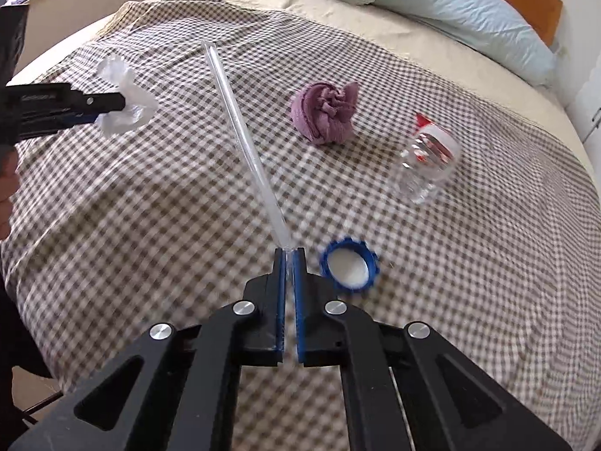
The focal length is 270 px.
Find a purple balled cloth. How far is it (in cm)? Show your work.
Pixel: (325, 113)
Endpoints: (290, 113), (354, 113)
Size in pixels = 354 - 290 = 64 px
True size ≈ 7.6 cm
Depth = focal length × true size / size in pixels = 270 × 7.6 / 64 = 32.1 cm
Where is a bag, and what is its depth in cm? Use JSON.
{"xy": [138, 110], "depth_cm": 19.3}
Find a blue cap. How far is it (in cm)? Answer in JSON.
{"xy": [349, 265], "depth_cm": 22.6}
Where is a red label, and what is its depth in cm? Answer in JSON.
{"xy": [428, 157], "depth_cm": 25.2}
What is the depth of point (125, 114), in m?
0.190
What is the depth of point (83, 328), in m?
0.147
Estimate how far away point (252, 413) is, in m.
0.139
